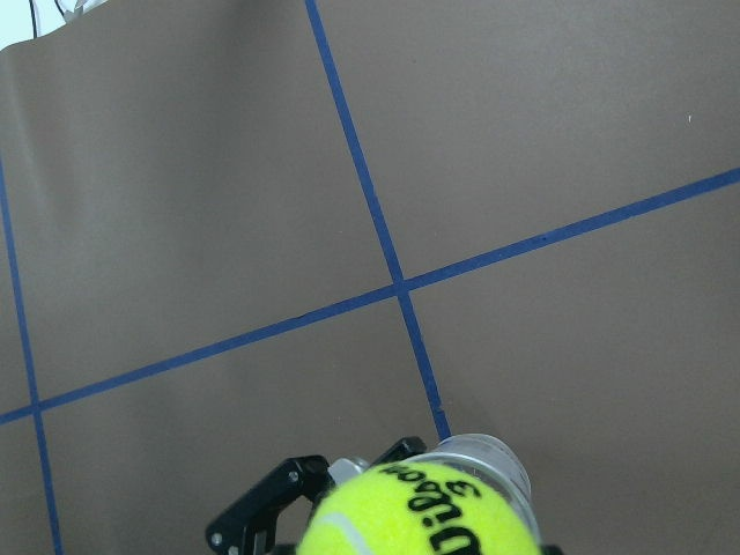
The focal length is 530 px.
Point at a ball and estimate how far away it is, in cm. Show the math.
Location: (401, 508)
Endpoints: (318, 508), (511, 508)
Span in pixels = 511 - 318 = 193 px
Actual span ~ 4.8 cm
Depth = focal length * actual span / span in pixels = 530 * 4.8 / 193 = 13.2 cm
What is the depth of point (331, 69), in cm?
48.9
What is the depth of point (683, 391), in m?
0.380
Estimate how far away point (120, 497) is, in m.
0.507
